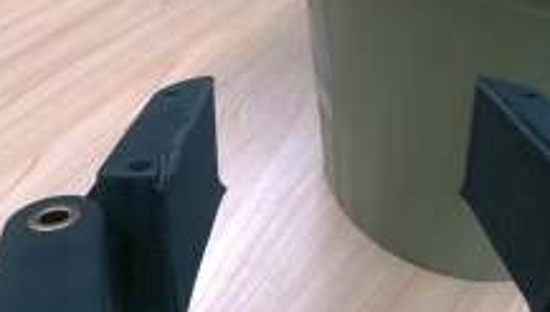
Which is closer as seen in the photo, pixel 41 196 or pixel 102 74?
pixel 41 196

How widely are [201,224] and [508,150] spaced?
0.054 m

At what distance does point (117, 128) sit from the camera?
35.5 centimetres

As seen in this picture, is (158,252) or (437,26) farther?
(437,26)

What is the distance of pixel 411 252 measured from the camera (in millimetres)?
274

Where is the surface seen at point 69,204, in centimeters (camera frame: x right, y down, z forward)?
(-2.7, 0.6, 7.5)

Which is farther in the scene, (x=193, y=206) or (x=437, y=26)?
(x=437, y=26)

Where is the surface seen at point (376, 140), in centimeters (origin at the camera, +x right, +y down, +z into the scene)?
(4.2, -0.6, 22.5)

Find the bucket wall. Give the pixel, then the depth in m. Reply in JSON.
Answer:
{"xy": [475, 64], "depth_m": 0.164}

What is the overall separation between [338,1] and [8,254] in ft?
0.491

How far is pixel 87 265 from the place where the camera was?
6.4 cm

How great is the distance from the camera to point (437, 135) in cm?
19.8

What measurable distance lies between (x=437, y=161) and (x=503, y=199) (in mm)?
118

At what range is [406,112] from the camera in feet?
0.651

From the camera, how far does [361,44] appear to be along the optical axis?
0.629 feet

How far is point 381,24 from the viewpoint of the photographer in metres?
0.176

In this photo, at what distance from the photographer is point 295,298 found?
0.903ft
